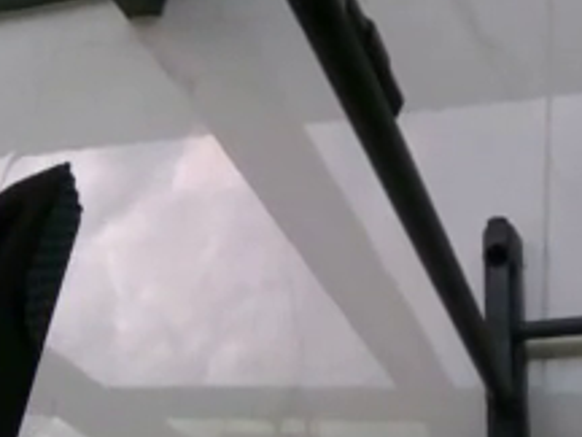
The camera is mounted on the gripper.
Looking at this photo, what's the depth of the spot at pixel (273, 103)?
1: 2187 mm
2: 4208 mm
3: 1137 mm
3: 1137 mm

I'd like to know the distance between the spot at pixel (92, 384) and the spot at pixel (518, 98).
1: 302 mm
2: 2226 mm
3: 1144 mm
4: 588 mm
4: 588 mm

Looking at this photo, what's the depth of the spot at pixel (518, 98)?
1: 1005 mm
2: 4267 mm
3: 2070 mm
1: 1005 mm

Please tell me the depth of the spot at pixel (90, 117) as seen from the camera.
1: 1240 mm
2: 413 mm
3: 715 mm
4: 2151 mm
1: 1240 mm

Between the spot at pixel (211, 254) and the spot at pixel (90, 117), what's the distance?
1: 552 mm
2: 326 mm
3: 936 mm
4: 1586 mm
2: 326 mm

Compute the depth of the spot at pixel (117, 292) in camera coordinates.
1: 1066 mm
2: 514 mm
1: 1066 mm

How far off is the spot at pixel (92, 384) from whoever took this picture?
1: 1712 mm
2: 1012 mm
2: 1012 mm

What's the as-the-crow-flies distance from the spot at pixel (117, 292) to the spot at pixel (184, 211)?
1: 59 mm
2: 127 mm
2: 127 mm

